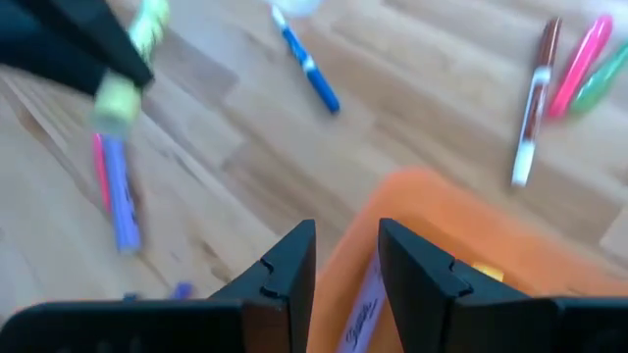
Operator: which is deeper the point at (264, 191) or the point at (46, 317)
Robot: point at (264, 191)
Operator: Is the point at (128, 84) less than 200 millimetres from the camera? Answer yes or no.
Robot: yes
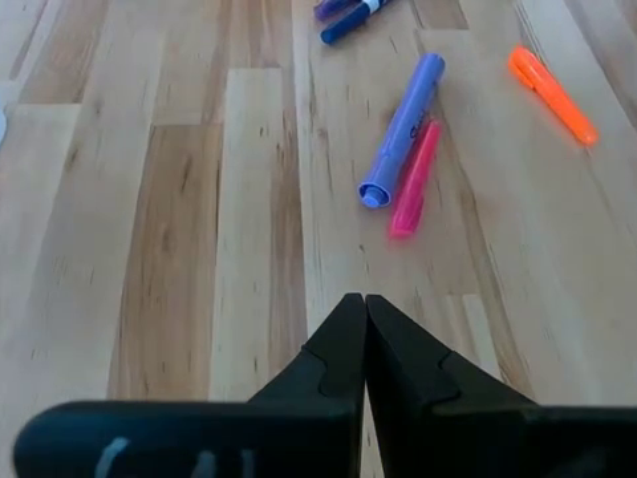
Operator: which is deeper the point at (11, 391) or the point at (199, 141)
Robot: point at (199, 141)
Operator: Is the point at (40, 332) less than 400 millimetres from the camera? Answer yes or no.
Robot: yes
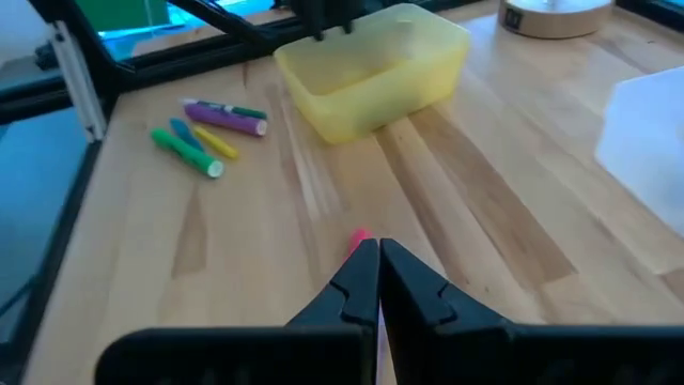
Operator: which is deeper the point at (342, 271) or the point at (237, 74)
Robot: point at (237, 74)
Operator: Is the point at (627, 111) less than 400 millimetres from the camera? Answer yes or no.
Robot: yes
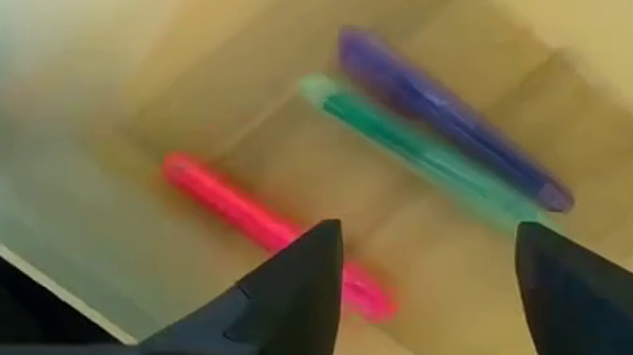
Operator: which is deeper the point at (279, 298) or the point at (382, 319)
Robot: point at (382, 319)
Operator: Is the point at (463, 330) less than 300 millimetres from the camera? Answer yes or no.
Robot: yes
